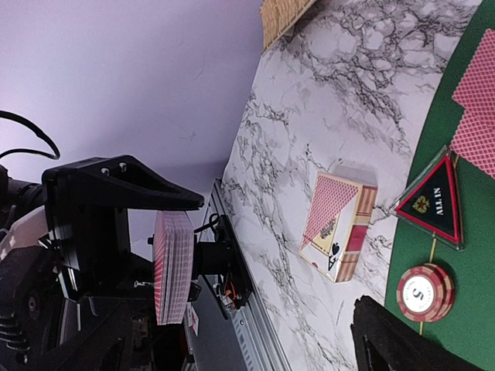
Which way is the triangular token, left or right of the gripper jaws?
right
i need the depth for the triangular token
15.4 centimetres
How far is the triangular token from the tool's pointing line, up or down, in the wrist camera image?
0.7 centimetres up
